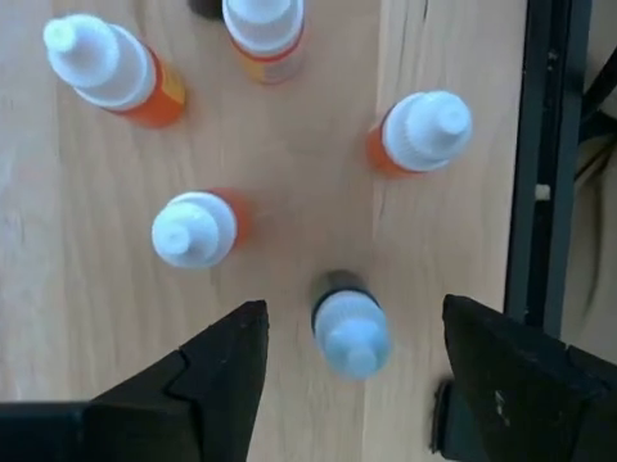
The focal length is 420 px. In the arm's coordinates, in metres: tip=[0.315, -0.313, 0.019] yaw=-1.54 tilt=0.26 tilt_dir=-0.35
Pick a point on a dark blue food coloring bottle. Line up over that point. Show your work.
Dark blue food coloring bottle: pixel (350, 331)
Where the gripper would land: (352, 309)
Gap right in the image ~ -0.003 m
Gap up in the image ~ 0.000 m
Image right, in the arm's axes = (cos(yaw), sin(yaw)) = (cos(-1.54), sin(-1.54)) = (0.031, -1.000)
Image up, in the arm's axes = (-sin(yaw), cos(yaw)) = (1.000, 0.031)
Move = gap right * image right + gap up * image up = -0.003 * (0.031, -1.000) + 0.000 * (1.000, 0.031) = (0.000, 0.003) m
Target = tip + move = (0.315, -0.313) + (0.000, 0.003) = (0.315, -0.310) m
Distance to move = sqrt(0.000**2 + 0.003**2) = 0.003 m
Lined up before moving (within 0.02 m)? 0.003 < 0.02, so yes
